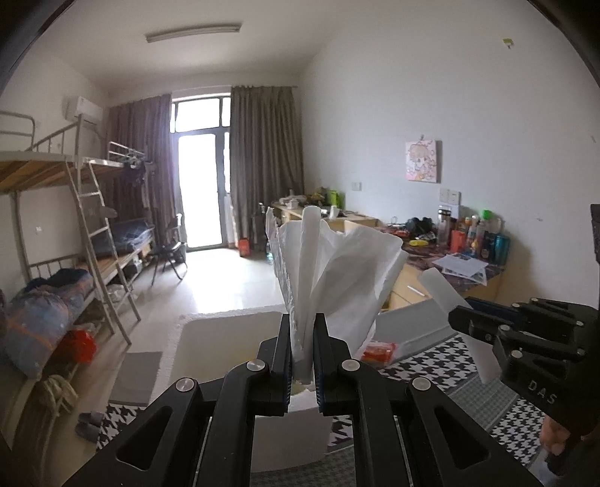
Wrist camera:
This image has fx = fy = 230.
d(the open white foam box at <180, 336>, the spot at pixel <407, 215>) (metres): 1.72
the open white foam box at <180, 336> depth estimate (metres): 0.24
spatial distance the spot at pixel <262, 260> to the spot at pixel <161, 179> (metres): 2.02
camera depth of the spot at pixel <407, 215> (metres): 1.61
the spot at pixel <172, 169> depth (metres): 2.95
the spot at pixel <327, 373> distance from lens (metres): 0.08
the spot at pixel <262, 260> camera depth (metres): 3.13
